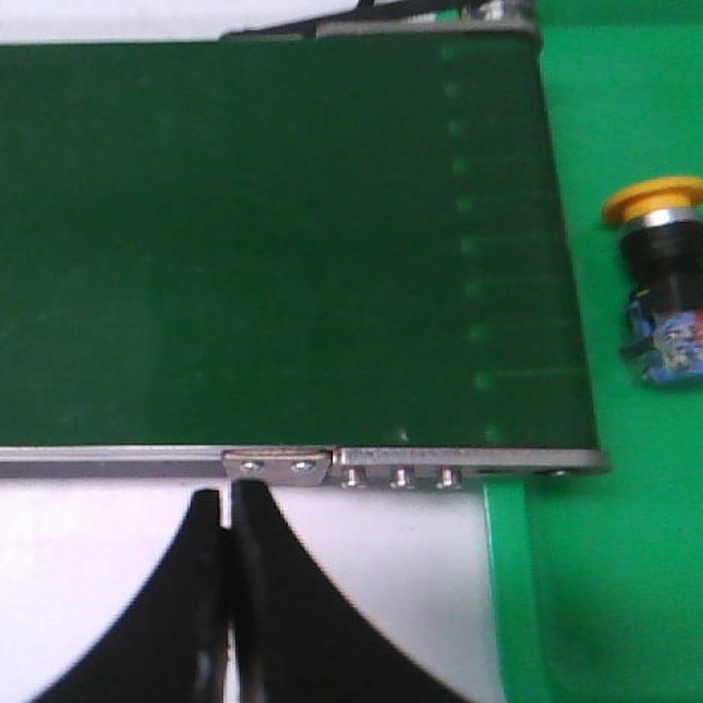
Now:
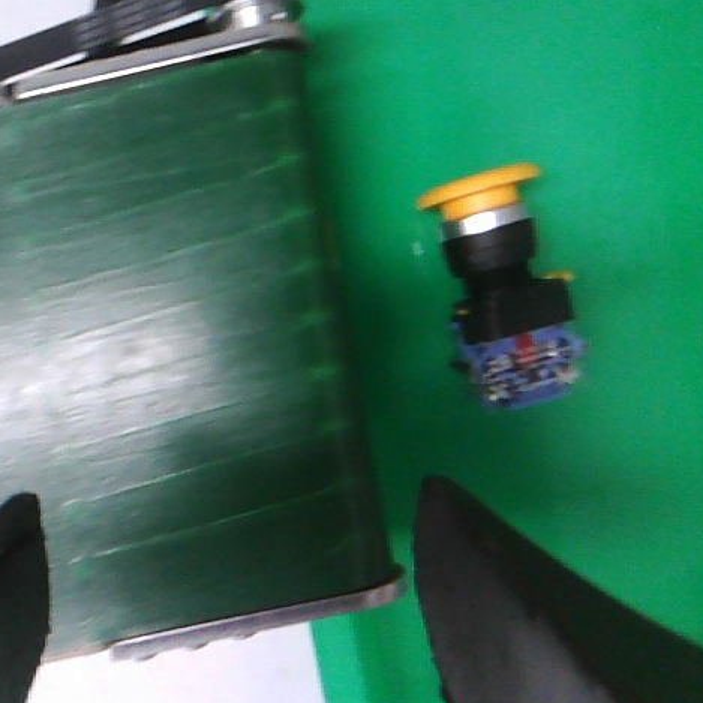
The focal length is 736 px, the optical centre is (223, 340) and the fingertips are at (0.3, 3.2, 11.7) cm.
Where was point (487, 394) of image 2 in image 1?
[668, 359]
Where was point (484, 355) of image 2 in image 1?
[666, 325]
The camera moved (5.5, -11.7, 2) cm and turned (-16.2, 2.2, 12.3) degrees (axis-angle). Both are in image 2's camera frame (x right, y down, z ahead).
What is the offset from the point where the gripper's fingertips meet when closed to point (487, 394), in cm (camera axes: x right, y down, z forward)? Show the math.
Match in image 1: (668, 359)
Lens distortion: small
Without the rotation = (668, 359) rotated by (16.2, -2.2, -12.3) degrees = (623, 53)
Shift in y = 53 - 394 = -341 px
Pixels from centre = 53 - 340 = -287 px
Depth = (focal length * move down - pixels from centre * move ahead) / shift = (736 * (-11.7) - (-287) * 2) / (-341) = (-8611.2 - (-574)) / (-341) = -8037.2 / (-341) = 23.6 cm
Right of the camera = (x - centre x) * depth / focal length = (487 - 223) * 23.6 / 736 = 8.5 cm
Down from the camera = (y - centre y) * depth / focal length = (394 - 340) * 23.6 / 736 = 1.7 cm
Offset = (right, down, depth) - fingertips = (8.5, 1.7, 23.6) - (0.3, 3.2, 11.7) = (8.2, -1.5, 11.9) cm
Would closing now pinch that exact spot? no
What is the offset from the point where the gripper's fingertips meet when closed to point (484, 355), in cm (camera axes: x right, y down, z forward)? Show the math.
Match in image 1: (666, 325)
Lens distortion: small
Without the rotation = (666, 325) rotated by (16.2, -2.2, -12.3) degrees = (619, 16)
Shift in y = 16 - 355 = -339 px
Pixels from centre = 16 - 340 = -324 px
Depth = (focal length * move down - pixels from centre * move ahead) / shift = (736 * (-11.7) - (-324) * 2) / (-339) = (-8611.2 - (-648)) / (-339) = -7963.2 / (-339) = 23.5 cm
Right of the camera = (x - centre x) * depth / focal length = (484 - 223) * 23.5 / 736 = 8.3 cm
Down from the camera = (y - centre y) * depth / focal length = (355 - 340) * 23.5 / 736 = 0.5 cm
Offset = (right, down, depth) - fingertips = (8.3, 0.5, 23.5) - (0.3, 3.2, 11.7) = (8.0, -2.7, 11.8) cm
Would closing now pinch that exact spot? no
